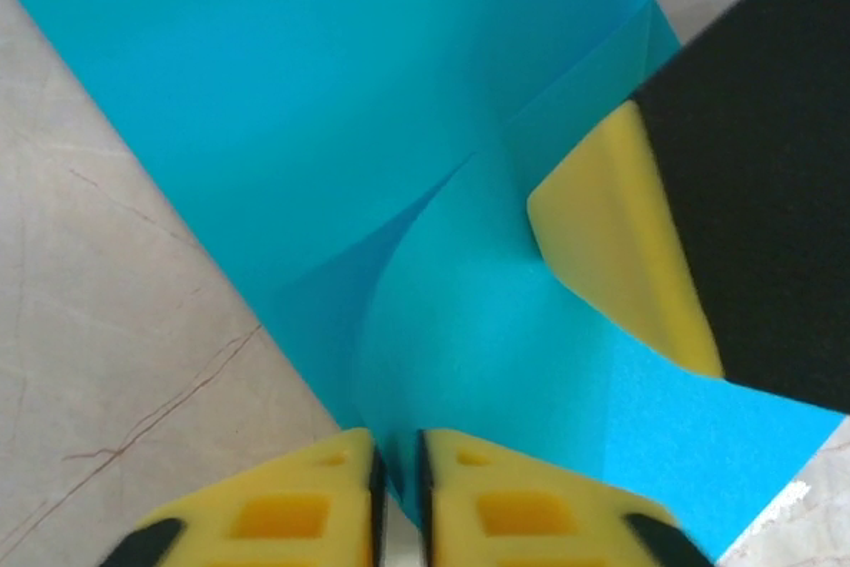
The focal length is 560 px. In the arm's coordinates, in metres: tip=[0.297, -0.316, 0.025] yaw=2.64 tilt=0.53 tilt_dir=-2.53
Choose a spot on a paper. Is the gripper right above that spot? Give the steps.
Paper: pixel (335, 72)
Spot straight below the gripper: (395, 450)
Offset right in the image ≈ -0.010 m
Offset up in the image ≈ 0.064 m
Image right, in the arm's axes = (cos(yaw), sin(yaw)) = (cos(2.64), sin(2.64)) = (-0.877, 0.481)
Image up, in the arm's axes = (-sin(yaw), cos(yaw)) = (-0.481, -0.877)
Move = offset right × image right + offset up × image up = -0.010 × (-0.877, 0.481) + 0.064 × (-0.481, -0.877) = (-0.022, -0.061) m
Goal = tip + move = (0.297, -0.316) + (-0.022, -0.061) = (0.275, -0.377) m
Length of the move = √((-0.022)² + (-0.061)²) = 0.065 m
Lined up (within 0.02 m)? 0.065 ≥ 0.02, so no
